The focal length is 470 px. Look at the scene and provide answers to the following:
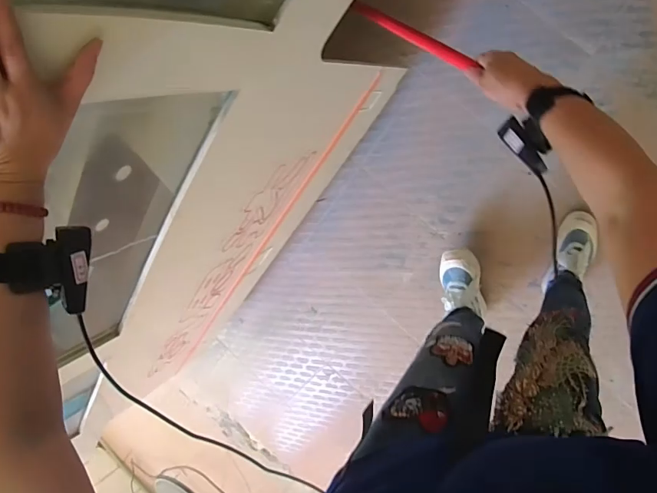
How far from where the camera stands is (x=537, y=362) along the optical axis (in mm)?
647

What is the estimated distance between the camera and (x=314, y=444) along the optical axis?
1752 mm

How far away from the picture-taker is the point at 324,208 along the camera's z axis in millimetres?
1381

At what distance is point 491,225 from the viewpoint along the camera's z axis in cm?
119.4

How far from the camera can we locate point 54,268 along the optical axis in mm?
318

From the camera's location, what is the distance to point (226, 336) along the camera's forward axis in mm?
1710

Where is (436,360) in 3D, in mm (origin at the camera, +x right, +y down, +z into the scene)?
(172, 184, 728)

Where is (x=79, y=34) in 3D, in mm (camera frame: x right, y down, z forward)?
(-178, -145, 275)

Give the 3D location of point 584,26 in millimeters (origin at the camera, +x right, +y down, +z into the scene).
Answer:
(614, -501, 908)

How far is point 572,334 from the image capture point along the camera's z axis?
67.2cm

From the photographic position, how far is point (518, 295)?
1.20 m

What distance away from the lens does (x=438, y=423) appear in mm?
591
